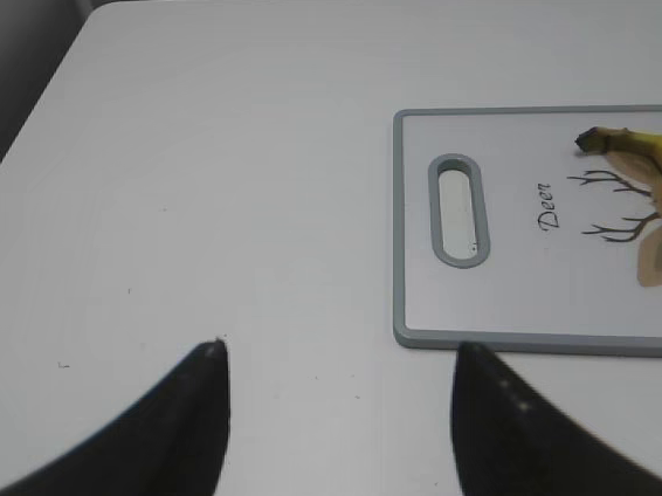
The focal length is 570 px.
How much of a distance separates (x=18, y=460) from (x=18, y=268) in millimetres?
150

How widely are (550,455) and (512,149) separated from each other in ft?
1.361

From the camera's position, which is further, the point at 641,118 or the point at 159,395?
the point at 641,118

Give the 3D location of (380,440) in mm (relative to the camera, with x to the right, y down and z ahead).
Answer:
(28, 110, 332)

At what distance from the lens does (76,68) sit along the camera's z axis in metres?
0.594

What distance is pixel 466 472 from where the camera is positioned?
0.364ft

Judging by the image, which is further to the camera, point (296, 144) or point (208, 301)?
point (296, 144)

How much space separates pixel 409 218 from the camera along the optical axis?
0.426 metres

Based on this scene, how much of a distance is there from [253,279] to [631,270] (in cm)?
25.5

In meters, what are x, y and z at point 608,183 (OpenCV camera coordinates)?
(0.208, -0.049, 0.433)

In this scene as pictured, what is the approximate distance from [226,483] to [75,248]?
0.222m

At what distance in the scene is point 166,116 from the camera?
53.3cm

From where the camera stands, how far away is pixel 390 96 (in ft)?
1.725

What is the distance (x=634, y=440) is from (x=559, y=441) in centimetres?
28.7

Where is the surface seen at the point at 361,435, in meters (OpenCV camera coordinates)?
(0.018, 0.108, 0.335)

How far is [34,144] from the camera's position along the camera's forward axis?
1.712 ft

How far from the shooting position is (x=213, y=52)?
0.593 meters

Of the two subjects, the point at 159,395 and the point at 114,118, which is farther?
the point at 114,118

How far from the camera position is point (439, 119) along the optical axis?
1.612 feet

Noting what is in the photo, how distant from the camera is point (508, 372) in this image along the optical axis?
10.4 centimetres

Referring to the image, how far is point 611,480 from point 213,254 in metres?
0.374

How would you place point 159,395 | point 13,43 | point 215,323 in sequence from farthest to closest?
point 13,43
point 215,323
point 159,395

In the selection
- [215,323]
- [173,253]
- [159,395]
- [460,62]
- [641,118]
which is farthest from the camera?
[460,62]
